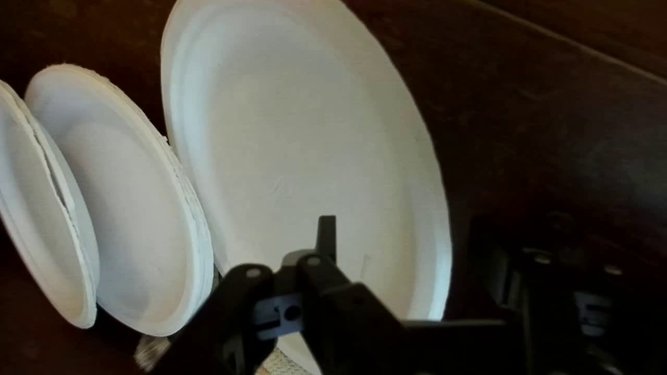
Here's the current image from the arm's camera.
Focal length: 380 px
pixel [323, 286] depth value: 11 centimeters
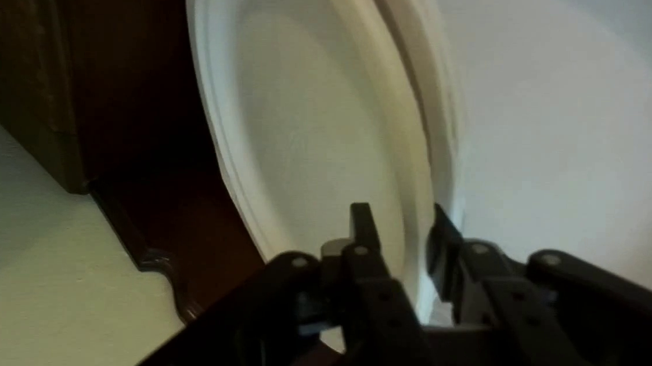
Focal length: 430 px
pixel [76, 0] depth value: 24 centimeters
